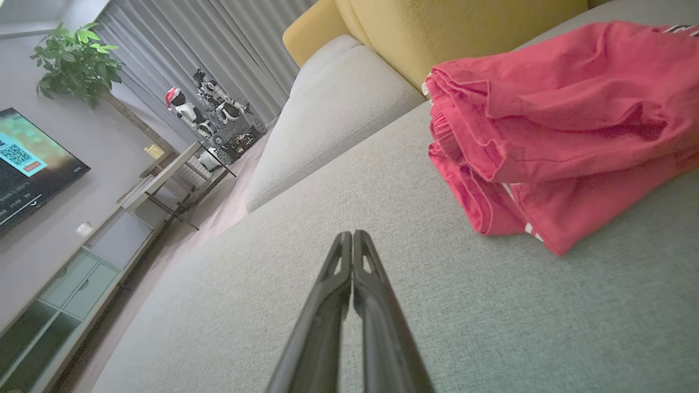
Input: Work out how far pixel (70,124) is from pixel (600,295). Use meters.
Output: 3.83 meters or so.
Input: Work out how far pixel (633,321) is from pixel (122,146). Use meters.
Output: 3.91 meters or so.
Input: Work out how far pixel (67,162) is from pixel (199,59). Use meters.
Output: 1.89 meters or so.
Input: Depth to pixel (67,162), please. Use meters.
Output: Approximately 2.27 meters.
